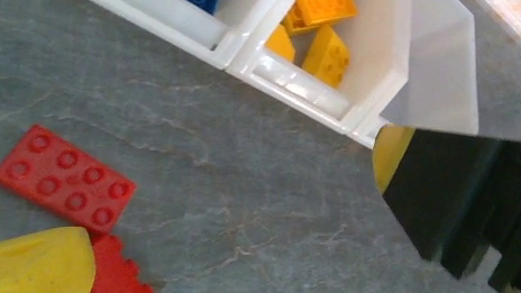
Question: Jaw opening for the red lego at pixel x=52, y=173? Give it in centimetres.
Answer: Edge to edge, the red lego at pixel x=52, y=173 spans 3.2 cm.

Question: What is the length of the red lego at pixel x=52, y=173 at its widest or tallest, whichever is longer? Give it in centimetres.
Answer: The span of the red lego at pixel x=52, y=173 along its longest direction is 6.3 cm.

